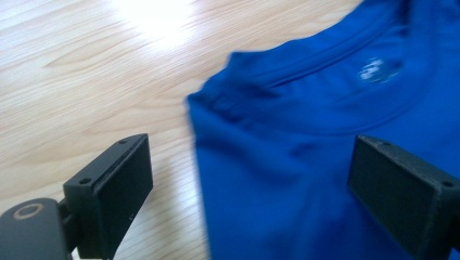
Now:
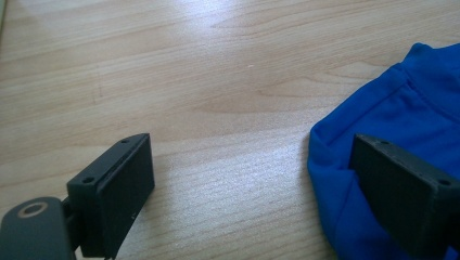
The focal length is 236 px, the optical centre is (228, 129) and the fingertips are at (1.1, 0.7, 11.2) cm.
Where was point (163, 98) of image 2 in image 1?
out of view
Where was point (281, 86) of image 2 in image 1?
[109, 120]
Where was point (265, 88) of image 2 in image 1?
[92, 126]
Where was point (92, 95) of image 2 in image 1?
out of view
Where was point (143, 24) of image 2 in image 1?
out of view
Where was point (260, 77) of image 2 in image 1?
[89, 115]
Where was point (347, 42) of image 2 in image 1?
[183, 59]
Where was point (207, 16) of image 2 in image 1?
[43, 55]
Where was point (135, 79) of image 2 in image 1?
out of view
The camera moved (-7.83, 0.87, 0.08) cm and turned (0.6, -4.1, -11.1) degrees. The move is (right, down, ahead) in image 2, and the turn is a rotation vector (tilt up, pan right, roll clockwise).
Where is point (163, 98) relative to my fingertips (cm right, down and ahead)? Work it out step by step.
Same point in image 1: out of view, so can't triangulate
Estimated depth ≈ 12.1 cm
Right of the camera = (x - centre x) · depth / focal length = (163 - 228) · 12.1 / 236 = -3.3 cm
Down from the camera = (y - centre y) · depth / focal length = (98 - 129) · 12.1 / 236 = -1.6 cm
Offset = (right, down, depth) - fingertips = (-3.3, -1.6, 12.1) - (1.1, 0.7, 11.2) = (-4.4, -2.3, 0.9) cm
If I closed now, would that point be between the fingertips? no
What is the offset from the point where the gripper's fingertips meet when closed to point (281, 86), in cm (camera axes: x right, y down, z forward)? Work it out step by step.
Same point in image 1: (109, 120)
Lens distortion: small
Without the rotation = (109, 120) rotated by (-0.6, 4.1, 11.1) degrees = (133, 102)
Parallax in x = 133 - 281 = -148 px
Pixels from centre = 133 - 228 = -95 px
Depth = (focal length · move right - pixels from centre · move ahead) / parallax = (236 · (-7.83) - (-95) · 0.08) / (-148) = (-1847.88 - (-7.6)) / (-148) = -1840.28 / (-148) = 12.4 cm
Right of the camera = (x - centre x) · depth / focal length = (281 - 228) · 12.4 / 236 = 2.8 cm
Down from the camera = (y - centre y) · depth / focal length = (86 - 129) · 12.4 / 236 = -2.3 cm
Offset = (right, down, depth) - fingertips = (2.8, -2.3, 12.4) - (1.1, 0.7, 11.2) = (1.7, -3.0, 1.2) cm
If I closed now, would that point be between the fingertips? no
